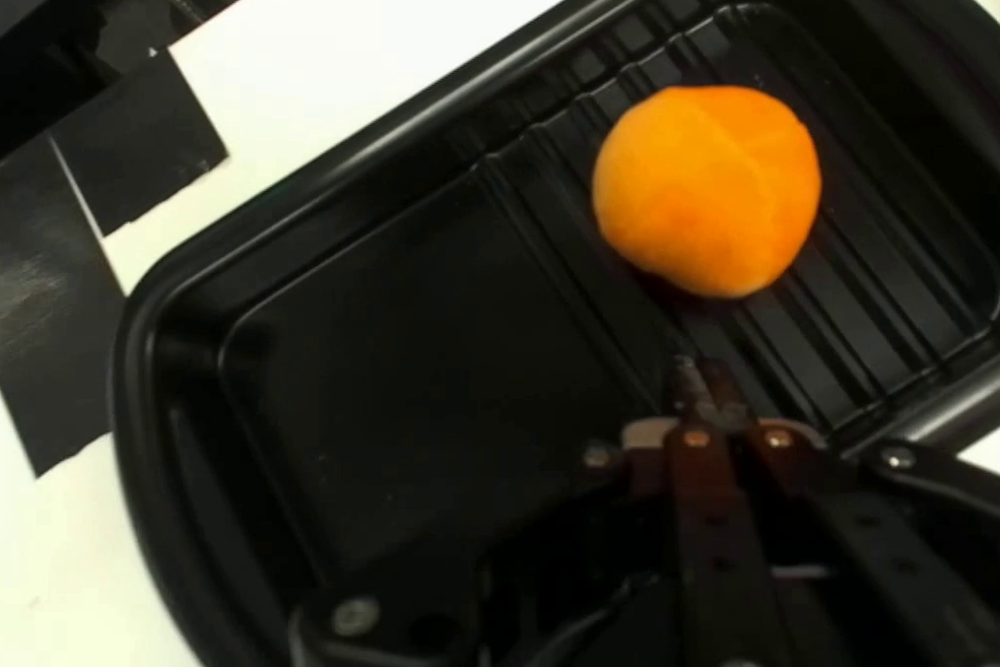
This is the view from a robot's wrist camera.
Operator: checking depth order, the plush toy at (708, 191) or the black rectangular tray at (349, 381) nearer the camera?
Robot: plush toy
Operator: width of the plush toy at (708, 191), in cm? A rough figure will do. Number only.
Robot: 6
